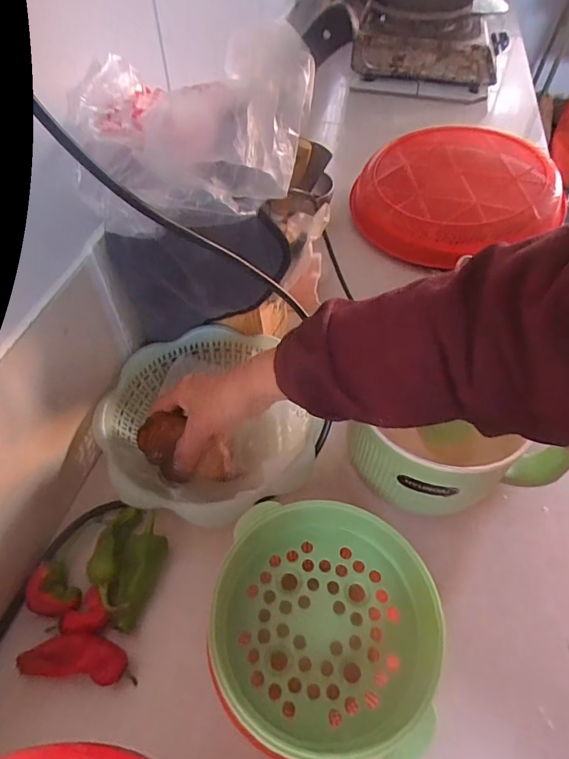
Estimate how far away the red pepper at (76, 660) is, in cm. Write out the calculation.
Edges: (16, 663), (136, 680)
Actual span: about 10.4 cm
Apparent span = sqrt((136 - 16)^2 + (680 - 663)^2) = 121 px
Focal length: about 460 px
Depth = focal length * actual span / apparent span = 460 * 10.4 / 121 = 39.5 cm
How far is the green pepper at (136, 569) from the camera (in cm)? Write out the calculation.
Edges: (154, 522), (113, 627)
Actual span: about 10.7 cm
Apparent span = sqrt((154 - 113)^2 + (627 - 522)^2) = 113 px
Depth = focal length * actual span / apparent span = 460 * 10.7 / 113 = 43.6 cm
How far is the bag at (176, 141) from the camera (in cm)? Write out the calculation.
Edges: (68, 122), (315, 70)
Actual span: about 22.8 cm
Apparent span = sqrt((315 - 68)^2 + (122 - 70)^2) = 252 px
Depth = focal length * actual span / apparent span = 460 * 22.8 / 252 = 41.6 cm
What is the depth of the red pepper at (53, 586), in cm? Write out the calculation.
Edges: (53, 560), (53, 618)
Actual span: about 5.4 cm
Apparent span = 618 - 560 = 58 px
Depth = focal length * actual span / apparent span = 460 * 5.4 / 58 = 42.8 cm
